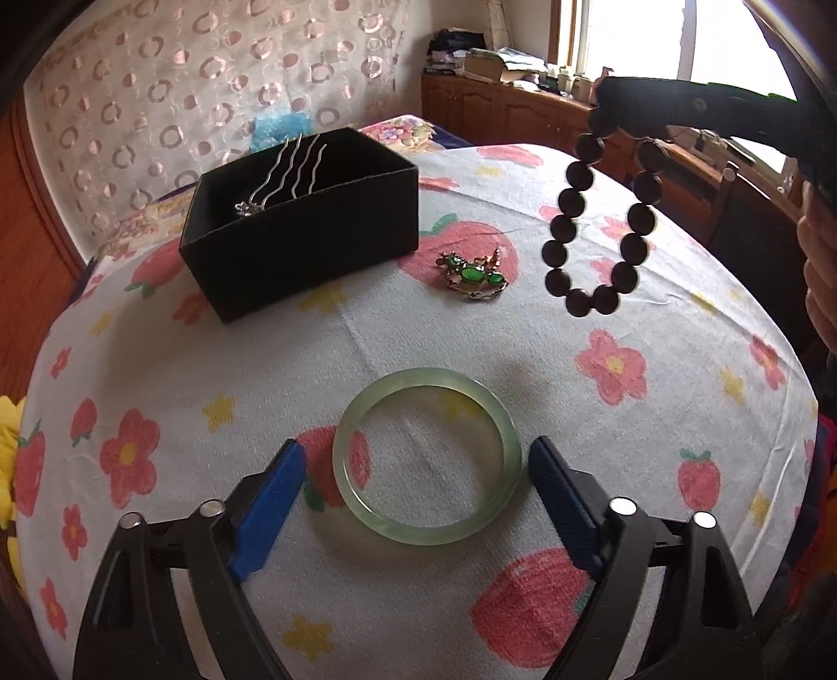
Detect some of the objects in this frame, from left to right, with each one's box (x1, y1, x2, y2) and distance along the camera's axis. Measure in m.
black box: [179, 128, 418, 322]; 0.144 m
silver hairpin: [235, 133, 327, 217]; 0.179 m
blue plastic bag: [250, 112, 313, 153]; 1.388 m
pale green jade bangle: [333, 368, 524, 546]; 0.117 m
wooden cabinet: [422, 76, 461, 135]; 1.537 m
green gemstone brooch: [436, 249, 508, 300]; 0.172 m
wooden cabinet: [457, 87, 502, 145]; 1.364 m
wooden cabinet: [501, 96, 560, 148]; 1.186 m
wooden cabinet: [558, 125, 587, 155]; 1.042 m
wooden cabinet: [597, 130, 637, 183]; 0.915 m

